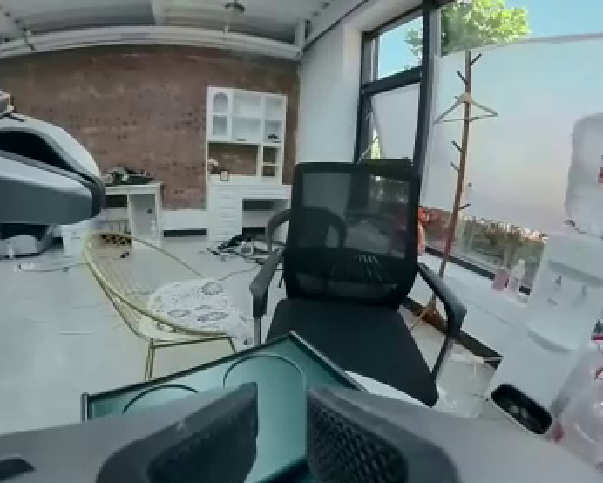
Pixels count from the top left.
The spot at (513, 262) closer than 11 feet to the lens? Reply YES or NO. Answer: YES
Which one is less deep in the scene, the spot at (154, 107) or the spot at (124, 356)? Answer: spot at (124, 356)
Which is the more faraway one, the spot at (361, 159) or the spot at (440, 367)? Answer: spot at (361, 159)
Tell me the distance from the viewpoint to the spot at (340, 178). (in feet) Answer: 3.6
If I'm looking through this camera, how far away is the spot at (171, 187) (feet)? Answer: 11.8
